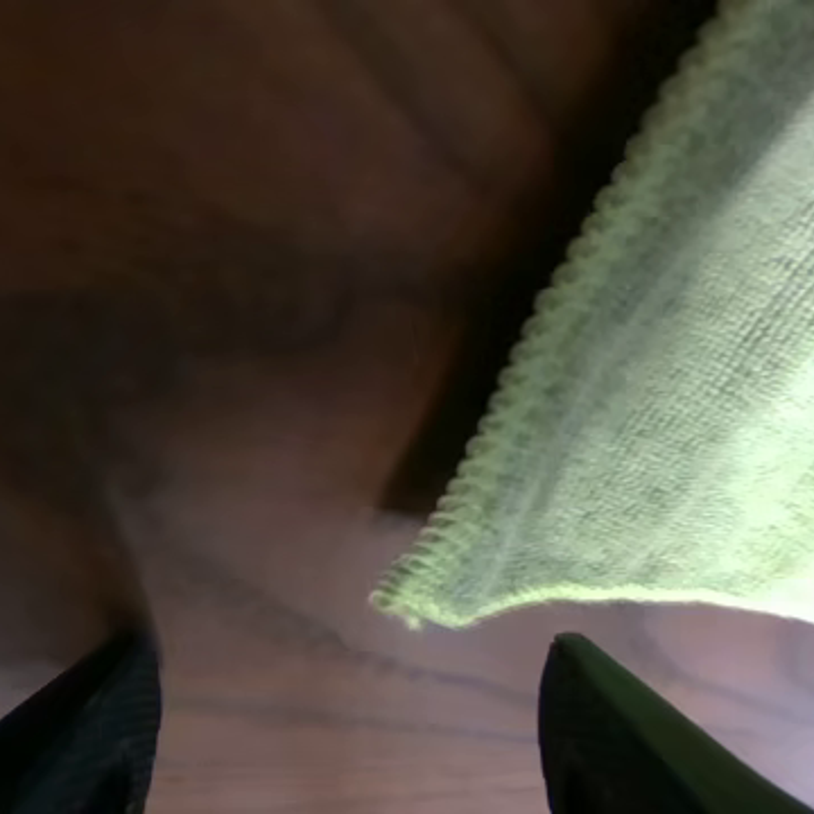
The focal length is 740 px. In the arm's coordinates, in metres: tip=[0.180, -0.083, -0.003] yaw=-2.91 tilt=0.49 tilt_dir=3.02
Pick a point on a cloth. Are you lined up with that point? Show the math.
Cloth: pixel (767, 444)
Spot straight below the gripper: (293, 597)
Error right in the image ≈ 0.092 m
Error up in the image ≈ 0.000 m
Image right, in the arm's axes = (cos(yaw), sin(yaw)) = (cos(-2.91), sin(-2.91)) = (-0.973, -0.230)
Image up, in the arm's axes = (-sin(yaw), cos(yaw)) = (0.230, -0.973)
Move = error right × image right + error up × image up = 0.092 × (-0.973, -0.230) + 0.000 × (0.230, -0.973) = (-0.090, -0.021) m
Goal = tip + move = (0.180, -0.083) + (-0.090, -0.021) = (0.090, -0.104) m
Distance to move = √((-0.090)² + (-0.021)²) = 0.092 m
Lined up (within 0.02 m)? 0.092 ≥ 0.02, so no
